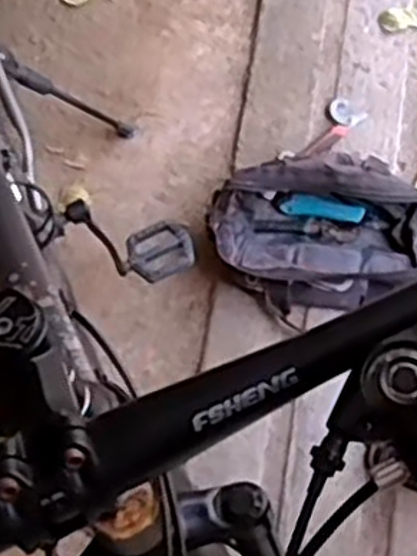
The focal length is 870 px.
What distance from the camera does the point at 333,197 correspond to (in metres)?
1.305

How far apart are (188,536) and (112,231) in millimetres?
881

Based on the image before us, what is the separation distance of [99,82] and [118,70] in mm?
37

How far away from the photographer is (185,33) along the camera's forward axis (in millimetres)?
1495

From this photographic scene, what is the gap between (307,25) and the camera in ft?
4.720

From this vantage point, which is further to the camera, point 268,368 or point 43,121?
point 43,121

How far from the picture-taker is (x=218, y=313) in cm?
133.5

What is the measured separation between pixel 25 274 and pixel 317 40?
3.229ft

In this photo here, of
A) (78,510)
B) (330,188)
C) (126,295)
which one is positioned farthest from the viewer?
(126,295)

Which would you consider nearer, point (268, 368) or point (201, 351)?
point (268, 368)

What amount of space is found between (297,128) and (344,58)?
0.472ft

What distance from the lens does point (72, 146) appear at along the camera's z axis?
1.461m

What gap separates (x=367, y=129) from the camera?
4.459ft

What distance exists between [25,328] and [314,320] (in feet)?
3.148

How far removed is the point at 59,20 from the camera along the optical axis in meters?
1.526

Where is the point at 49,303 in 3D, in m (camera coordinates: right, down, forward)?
(-0.096, 0.015, 0.548)

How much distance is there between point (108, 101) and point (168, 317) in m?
0.391

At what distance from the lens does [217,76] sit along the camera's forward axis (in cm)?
145.1

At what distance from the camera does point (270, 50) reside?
1.452m

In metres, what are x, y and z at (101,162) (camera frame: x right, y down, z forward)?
(-0.175, -0.190, 1.446)

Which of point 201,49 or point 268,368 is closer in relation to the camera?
point 268,368

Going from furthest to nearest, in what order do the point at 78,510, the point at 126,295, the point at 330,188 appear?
the point at 126,295 > the point at 330,188 > the point at 78,510

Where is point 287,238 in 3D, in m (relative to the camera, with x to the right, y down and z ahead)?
(0.119, -0.060, 1.306)
